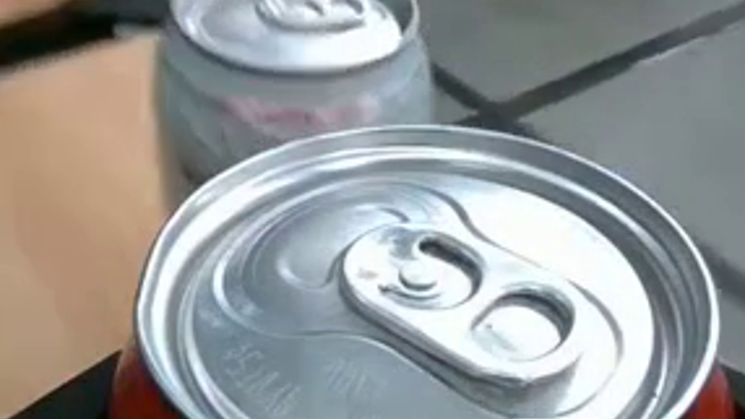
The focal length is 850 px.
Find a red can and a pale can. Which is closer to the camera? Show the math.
Red can: pixel (423, 415), depth ~ 6.9 cm
Pale can: pixel (290, 50), depth ~ 16.4 cm
Compare the depths: 6.9 < 16.4
Answer: red can
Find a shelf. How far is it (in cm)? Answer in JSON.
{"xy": [9, 284], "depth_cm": 27.1}
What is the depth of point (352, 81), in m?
0.164
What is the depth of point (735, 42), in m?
2.063
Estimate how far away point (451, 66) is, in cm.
192.4
